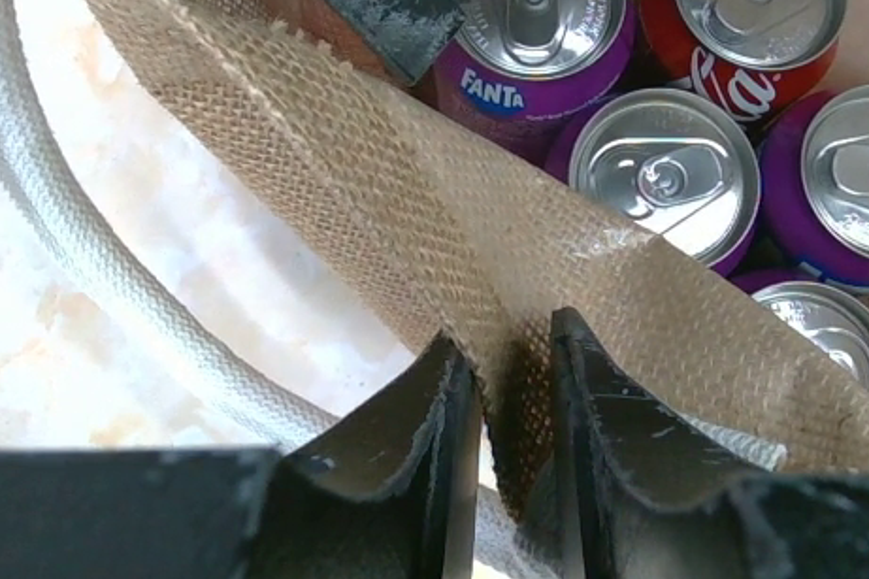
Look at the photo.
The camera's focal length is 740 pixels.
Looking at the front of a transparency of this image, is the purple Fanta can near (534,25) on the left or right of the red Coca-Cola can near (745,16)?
left

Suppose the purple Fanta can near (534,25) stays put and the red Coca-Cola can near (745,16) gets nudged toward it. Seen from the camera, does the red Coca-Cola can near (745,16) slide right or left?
left

